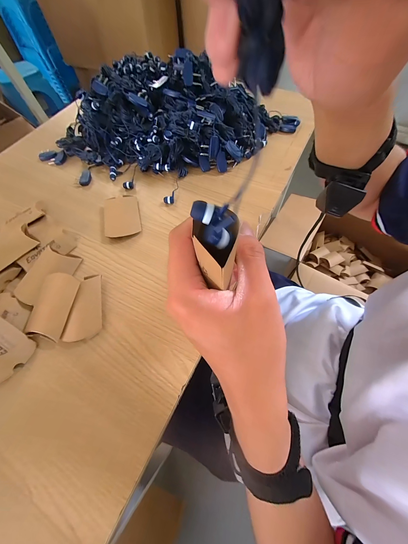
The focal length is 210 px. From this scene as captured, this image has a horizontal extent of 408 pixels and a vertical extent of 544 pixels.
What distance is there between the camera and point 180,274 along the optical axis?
0.136 meters

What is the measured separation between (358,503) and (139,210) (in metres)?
0.462

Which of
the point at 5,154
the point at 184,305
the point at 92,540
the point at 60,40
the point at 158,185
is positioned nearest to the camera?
the point at 184,305

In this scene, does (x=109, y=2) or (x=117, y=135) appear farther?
(x=109, y=2)

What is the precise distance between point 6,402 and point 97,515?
0.521 feet

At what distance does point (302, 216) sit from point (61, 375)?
33.60 inches

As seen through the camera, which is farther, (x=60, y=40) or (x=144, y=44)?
(x=60, y=40)

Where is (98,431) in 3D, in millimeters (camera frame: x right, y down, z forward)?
(-117, 176, 231)

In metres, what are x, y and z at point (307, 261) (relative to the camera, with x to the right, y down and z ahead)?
(0.419, -0.043, 0.845)

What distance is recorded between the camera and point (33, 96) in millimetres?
1265

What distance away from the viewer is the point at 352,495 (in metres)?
0.215

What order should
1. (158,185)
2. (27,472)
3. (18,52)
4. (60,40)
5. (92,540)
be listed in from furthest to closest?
(18,52), (60,40), (158,185), (27,472), (92,540)

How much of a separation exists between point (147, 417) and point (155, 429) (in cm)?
1.5

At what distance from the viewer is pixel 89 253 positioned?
33.5cm

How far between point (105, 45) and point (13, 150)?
127.0 cm

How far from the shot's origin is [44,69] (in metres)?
1.771

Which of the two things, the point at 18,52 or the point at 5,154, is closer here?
the point at 5,154

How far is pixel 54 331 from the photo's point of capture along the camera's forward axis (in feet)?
0.867

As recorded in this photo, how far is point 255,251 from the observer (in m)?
0.139

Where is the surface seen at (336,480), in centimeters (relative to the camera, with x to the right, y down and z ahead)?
(14.7, 23.1, 23.2)

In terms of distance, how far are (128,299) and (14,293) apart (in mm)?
160

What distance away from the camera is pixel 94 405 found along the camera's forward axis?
24.1 centimetres

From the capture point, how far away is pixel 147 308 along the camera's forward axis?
291mm
